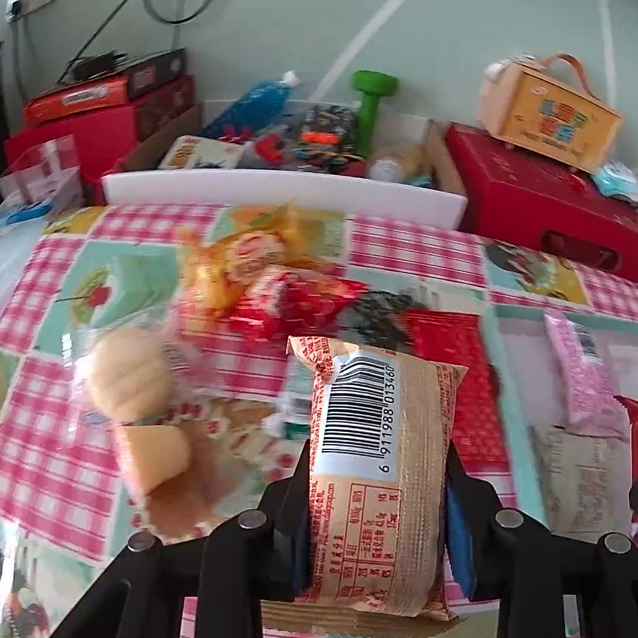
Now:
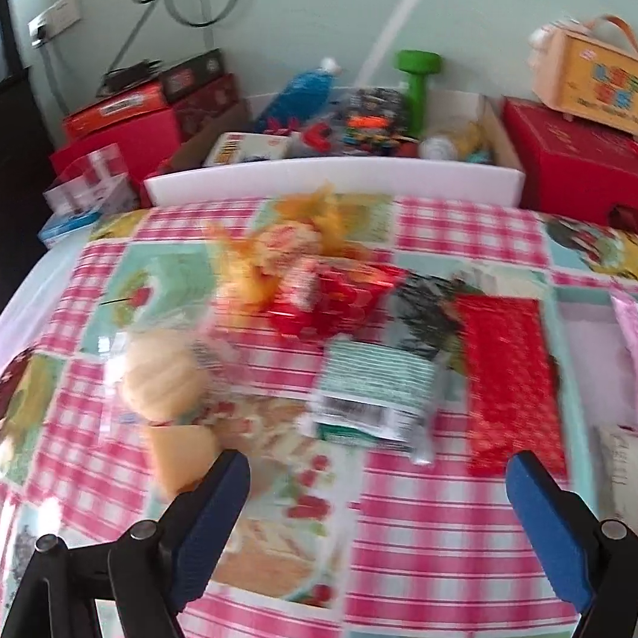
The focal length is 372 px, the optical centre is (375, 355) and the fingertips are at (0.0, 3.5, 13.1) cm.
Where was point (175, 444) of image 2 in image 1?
[151, 445]
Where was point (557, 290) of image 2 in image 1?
[495, 307]
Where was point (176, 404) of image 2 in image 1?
[144, 405]
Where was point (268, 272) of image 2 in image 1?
[235, 279]
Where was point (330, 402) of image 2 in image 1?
[298, 403]
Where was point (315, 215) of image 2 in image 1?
[281, 227]
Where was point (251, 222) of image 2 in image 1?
[211, 229]
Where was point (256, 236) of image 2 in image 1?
[226, 243]
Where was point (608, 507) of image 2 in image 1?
[547, 493]
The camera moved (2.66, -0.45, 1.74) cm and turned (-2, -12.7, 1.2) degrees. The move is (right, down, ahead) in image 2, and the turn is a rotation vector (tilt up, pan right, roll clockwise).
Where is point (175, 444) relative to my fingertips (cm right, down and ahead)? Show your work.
Match in image 1: (151, 445)
Lens distortion: noticeable, but triangulation still works here
Without the rotation = (151, 445) rotated by (2, 12.7, -1.2) degrees = (254, 427)
Shift in x = 254 - 175 = 79 px
Pixels from centre = 254 - 375 = -121 px
Depth = (focal length × move right - pixels from centre × move ahead) / shift = (372 × 2.66 - (-121) × 1.74) / 79 = (989.52 - (-210.54)) / 79 = 1200.06 / 79 = 15.2 cm
Right of the camera ≈ -9.3 cm
Down from the camera ≈ 4.1 cm
Offset = (right, down, depth) - fingertips = (-9.3, 4.1, 15.2) - (0.0, 3.5, 13.1) = (-9.3, 0.6, 2.1) cm
Would closing now pinch that exact spot? no
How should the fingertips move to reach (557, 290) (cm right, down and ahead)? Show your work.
Match in image 1: (495, 307)
Lens distortion: too large to triangulate
Depth by eye ≈ 22.4 cm
Right of the camera ≈ 12.1 cm
Down from the camera ≈ -4.4 cm
Offset = (right, down, depth) - fingertips = (12.1, -4.4, 22.4) - (0.0, 3.5, 13.1) = (12.1, -7.9, 9.3) cm
Would closing now pinch that exact spot? no
